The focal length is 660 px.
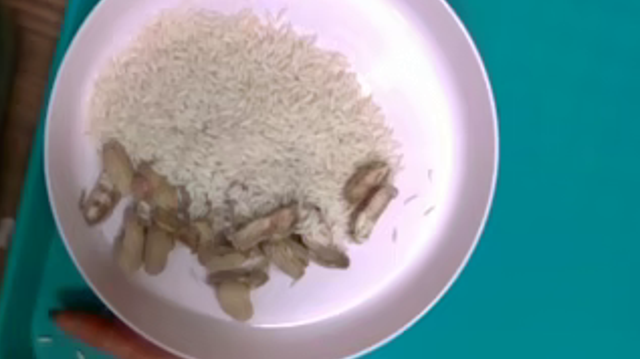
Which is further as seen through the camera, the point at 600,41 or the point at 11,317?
the point at 600,41

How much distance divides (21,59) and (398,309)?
199 millimetres

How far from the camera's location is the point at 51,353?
0.292 m

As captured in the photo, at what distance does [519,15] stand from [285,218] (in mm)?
133

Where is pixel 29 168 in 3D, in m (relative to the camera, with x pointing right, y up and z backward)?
(-0.123, 0.005, -0.266)

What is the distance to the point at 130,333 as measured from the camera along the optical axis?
0.283m

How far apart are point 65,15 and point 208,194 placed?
93mm

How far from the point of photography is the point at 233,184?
277 millimetres

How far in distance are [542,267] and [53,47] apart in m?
0.240

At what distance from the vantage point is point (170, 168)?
10.83 inches

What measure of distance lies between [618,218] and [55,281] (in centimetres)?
25.9

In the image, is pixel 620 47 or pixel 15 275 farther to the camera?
pixel 620 47

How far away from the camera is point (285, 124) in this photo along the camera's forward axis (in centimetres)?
28.0

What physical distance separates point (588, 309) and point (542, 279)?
28mm

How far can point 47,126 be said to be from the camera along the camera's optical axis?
260mm

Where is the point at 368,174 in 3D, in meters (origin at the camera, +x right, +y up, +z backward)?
(0.020, 0.002, -0.288)

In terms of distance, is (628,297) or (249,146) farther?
(628,297)

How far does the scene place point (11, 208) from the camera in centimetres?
28.0

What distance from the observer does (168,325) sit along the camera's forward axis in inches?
11.07

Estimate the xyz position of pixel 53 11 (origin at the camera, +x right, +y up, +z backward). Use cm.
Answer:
(-11.4, 7.2, -27.1)

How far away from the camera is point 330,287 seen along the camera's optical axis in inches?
11.80
